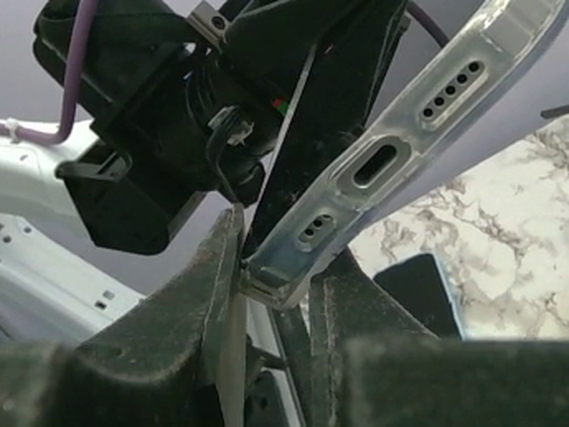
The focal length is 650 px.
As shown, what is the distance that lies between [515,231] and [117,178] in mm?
450

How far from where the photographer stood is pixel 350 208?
0.329ft

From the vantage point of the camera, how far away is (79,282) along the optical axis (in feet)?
1.68

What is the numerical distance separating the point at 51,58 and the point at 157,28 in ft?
0.22

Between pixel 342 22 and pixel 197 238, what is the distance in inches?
24.73

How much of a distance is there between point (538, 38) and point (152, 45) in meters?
0.23

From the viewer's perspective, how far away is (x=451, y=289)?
629mm

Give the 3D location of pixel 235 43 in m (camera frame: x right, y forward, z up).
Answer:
(-0.017, 0.222, 0.059)

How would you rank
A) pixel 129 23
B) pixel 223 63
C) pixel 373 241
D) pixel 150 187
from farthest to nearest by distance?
pixel 373 241 → pixel 150 187 → pixel 129 23 → pixel 223 63

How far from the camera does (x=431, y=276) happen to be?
2.124 ft

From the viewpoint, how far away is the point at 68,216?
390 millimetres

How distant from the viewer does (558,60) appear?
78.3 centimetres

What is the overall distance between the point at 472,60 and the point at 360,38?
0.10m

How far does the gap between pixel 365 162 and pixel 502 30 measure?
3.0 cm

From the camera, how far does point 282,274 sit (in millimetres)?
111

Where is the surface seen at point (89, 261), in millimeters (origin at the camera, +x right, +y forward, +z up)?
(-233, 794, -56)

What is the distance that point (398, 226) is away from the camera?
2.505 ft

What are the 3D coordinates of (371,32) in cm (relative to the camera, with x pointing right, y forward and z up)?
(2.6, 19.0, 5.5)

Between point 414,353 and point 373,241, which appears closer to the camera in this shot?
point 414,353

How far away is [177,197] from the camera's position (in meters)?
0.34

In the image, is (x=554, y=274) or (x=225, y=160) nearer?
(x=225, y=160)

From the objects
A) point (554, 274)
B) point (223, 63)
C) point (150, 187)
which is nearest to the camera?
point (223, 63)

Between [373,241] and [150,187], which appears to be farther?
[373,241]
